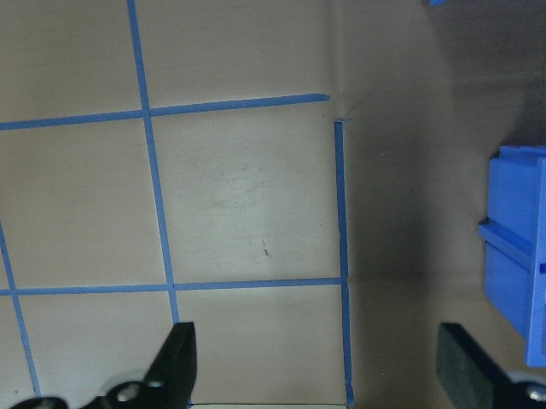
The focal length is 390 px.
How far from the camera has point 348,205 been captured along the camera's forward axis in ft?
1.64

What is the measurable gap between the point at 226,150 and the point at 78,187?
211mm

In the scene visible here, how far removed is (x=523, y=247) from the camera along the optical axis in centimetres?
39.8

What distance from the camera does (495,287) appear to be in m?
0.47

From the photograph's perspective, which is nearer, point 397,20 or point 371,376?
point 397,20

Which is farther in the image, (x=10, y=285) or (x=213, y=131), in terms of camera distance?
(x=10, y=285)

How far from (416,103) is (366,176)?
4.07 inches

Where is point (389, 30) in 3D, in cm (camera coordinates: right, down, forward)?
(12.9, -20.0, 45.2)

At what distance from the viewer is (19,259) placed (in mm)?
564

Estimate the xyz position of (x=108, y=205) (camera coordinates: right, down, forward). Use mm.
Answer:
(-226, 1, 532)

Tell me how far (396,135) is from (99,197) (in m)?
0.39

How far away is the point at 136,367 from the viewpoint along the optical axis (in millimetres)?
584

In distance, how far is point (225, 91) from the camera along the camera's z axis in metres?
0.48

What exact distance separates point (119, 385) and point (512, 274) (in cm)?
55.7

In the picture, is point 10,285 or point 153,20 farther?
point 10,285

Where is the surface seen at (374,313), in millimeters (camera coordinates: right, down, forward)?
(130, 145, 528)

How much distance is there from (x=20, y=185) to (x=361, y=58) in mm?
479

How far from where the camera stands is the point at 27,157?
52.8 centimetres

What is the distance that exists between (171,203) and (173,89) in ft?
0.48

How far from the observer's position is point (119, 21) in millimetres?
479

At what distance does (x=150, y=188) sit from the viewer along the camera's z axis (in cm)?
52.1
